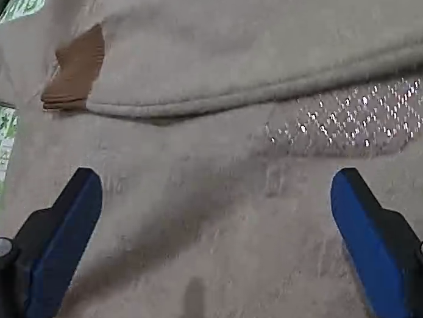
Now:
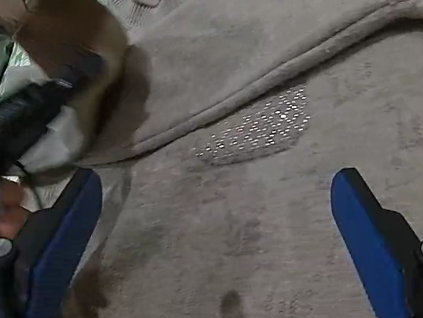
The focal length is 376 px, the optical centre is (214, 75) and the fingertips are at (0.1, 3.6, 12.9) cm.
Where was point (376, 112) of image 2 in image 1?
out of view
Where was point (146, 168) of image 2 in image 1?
[191, 137]
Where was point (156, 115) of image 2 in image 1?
[209, 73]
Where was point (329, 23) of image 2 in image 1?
out of view
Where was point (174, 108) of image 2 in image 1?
[234, 69]
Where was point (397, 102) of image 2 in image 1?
out of view
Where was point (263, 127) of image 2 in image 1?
[363, 120]
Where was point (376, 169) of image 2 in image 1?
out of view
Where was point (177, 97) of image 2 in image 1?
[239, 56]
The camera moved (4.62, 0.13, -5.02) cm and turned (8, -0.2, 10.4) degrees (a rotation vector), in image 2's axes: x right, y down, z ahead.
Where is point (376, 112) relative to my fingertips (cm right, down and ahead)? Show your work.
In image 1: out of view, so can't triangulate
Estimated depth ≈ 16.1 cm
Right of the camera ≈ 7.5 cm
Down from the camera ≈ 1.7 cm
Offset = (right, down, depth) − fingertips = (7.5, 1.7, 16.1) − (0.1, 3.6, 12.9) = (7.4, -1.9, 3.2) cm
Is that point where the fingertips would close? no
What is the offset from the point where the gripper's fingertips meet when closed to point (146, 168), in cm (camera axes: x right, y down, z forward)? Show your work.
In image 1: (191, 137)
Lens distortion: small
With the camera's turn undone = (191, 137) rotated by (-8, 0.2, -10.4) degrees = (208, 195)
Parallax in x = 208 − 146 = 62 px
Pixels from centre = 208 − 214 = -6 px
Depth = (focal length × move right − pixels from centre × move ahead) / parallax = (376 × 4.62 − (-6) × (-5.02)) / 62 = (1737.12 − 30.12) / 62 = 1707 / 62 = 27.5 cm
Right of the camera ≈ -5.1 cm
Down from the camera ≈ 7.0 cm
Offset = (right, down, depth) − fingertips = (-5.1, 7.0, 27.5) − (0.1, 3.6, 12.9) = (-5.2, 3.4, 14.6) cm
Is that point where the fingertips would close? no
